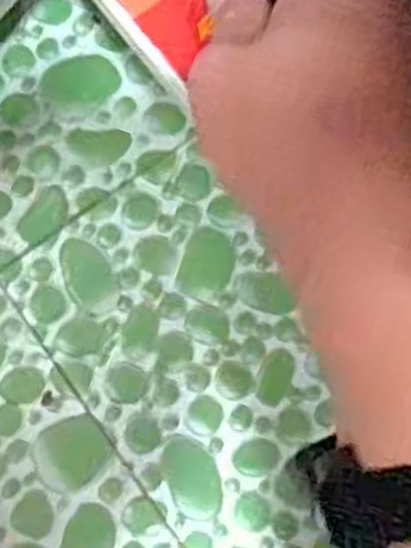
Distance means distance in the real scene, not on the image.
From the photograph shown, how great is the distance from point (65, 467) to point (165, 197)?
0.590 ft

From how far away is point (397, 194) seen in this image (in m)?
0.294

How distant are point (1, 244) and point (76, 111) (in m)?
0.102

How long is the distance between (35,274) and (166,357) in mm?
98

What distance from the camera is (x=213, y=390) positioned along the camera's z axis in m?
0.569

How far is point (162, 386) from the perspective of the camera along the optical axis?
567 mm

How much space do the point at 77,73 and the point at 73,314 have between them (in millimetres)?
163

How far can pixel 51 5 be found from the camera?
1.986 feet

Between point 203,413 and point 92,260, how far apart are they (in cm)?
11.7

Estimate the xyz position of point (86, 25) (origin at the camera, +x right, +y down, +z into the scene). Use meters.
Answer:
(-0.080, -0.167, 0.607)

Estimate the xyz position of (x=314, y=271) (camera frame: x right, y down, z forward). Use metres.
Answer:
(0.034, -0.001, 0.299)

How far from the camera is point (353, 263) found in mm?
292

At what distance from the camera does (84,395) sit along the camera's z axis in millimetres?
561

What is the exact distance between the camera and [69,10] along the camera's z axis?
1.989 feet

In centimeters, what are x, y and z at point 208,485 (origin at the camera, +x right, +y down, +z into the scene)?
(0.1, 12.6, 55.7)

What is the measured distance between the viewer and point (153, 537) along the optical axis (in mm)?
548

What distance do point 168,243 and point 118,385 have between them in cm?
9.5

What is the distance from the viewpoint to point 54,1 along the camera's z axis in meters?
0.606
